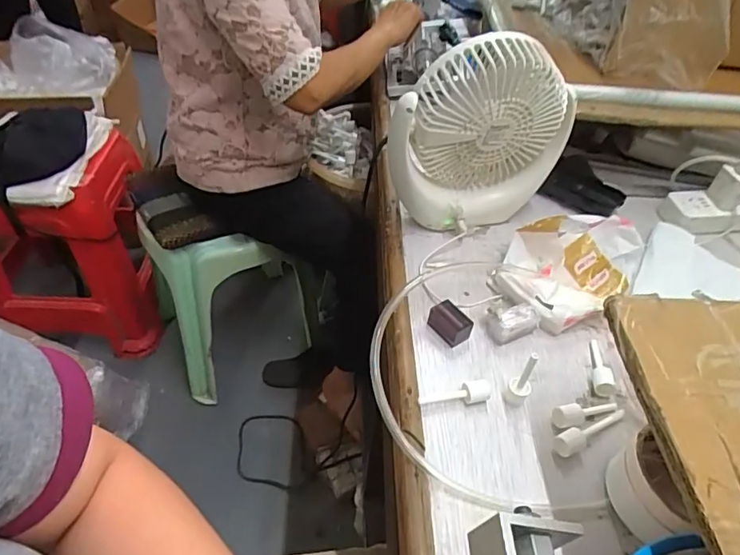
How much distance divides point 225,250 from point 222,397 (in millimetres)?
428

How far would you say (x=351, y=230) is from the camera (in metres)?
0.91

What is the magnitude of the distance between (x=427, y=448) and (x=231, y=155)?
0.64m

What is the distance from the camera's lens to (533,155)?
0.60 metres

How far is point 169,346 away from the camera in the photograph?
135.1 centimetres

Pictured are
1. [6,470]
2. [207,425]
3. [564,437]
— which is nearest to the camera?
[6,470]

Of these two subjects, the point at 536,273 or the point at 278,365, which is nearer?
the point at 536,273

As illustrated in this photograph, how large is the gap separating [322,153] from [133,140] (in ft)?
2.16

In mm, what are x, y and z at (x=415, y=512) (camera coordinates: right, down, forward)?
(34, 174, 392)

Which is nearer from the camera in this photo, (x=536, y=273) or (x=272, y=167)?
(x=536, y=273)

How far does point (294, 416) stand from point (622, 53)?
37.67 inches

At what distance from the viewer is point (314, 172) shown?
1018 mm

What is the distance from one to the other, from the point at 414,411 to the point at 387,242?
8.60 inches

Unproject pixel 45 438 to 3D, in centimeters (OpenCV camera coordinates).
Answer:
(-15.1, 7.5, 24.8)

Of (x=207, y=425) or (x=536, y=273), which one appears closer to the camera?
(x=536, y=273)

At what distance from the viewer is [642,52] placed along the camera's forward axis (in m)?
0.66

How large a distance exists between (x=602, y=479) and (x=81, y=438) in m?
0.38

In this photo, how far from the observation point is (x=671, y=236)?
65.0 centimetres

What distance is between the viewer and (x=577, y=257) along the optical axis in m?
0.55

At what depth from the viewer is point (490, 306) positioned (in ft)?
1.72

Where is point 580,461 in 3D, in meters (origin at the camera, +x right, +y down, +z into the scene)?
(0.175, 0.153, 0.437)

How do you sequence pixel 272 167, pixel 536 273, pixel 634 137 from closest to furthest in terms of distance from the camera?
pixel 536 273 → pixel 634 137 → pixel 272 167

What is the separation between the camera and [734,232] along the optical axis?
2.130 ft
